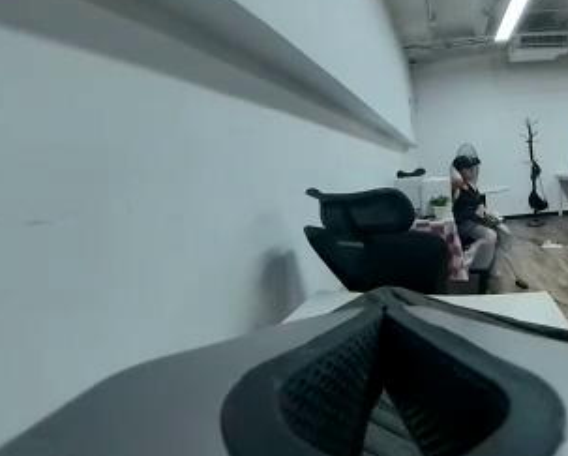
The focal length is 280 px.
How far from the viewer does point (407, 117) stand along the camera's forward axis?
332.7cm

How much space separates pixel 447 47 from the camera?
11.002 feet

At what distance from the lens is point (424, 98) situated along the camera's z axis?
12.752ft

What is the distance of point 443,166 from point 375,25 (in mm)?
2786

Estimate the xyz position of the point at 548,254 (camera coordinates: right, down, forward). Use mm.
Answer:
(2689, 427, 2158)

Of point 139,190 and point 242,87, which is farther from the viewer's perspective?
point 242,87

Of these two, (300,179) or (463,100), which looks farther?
(463,100)

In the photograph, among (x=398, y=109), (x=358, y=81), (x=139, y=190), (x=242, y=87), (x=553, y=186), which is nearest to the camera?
(x=139, y=190)

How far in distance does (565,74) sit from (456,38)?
2.048 m

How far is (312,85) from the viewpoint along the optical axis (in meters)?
1.146

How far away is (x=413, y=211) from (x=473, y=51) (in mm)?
4722

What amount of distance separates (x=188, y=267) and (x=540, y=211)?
482.0 centimetres

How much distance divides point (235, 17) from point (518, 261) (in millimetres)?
3066

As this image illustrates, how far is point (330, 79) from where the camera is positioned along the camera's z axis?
1.067 m

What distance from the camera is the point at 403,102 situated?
297.6 centimetres

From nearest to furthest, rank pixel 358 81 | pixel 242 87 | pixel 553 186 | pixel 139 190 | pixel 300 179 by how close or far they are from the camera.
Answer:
pixel 139 190, pixel 242 87, pixel 300 179, pixel 358 81, pixel 553 186

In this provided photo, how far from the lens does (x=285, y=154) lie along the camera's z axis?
3.445ft

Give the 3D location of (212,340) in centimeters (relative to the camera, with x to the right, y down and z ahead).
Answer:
(-18.5, 28.1, 74.0)

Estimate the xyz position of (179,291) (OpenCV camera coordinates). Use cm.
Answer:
(-23.5, 14.3, 66.3)

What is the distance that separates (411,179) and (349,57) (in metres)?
1.057

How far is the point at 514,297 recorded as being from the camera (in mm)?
522

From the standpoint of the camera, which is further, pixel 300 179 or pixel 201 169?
pixel 300 179

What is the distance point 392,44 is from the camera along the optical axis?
8.201 ft
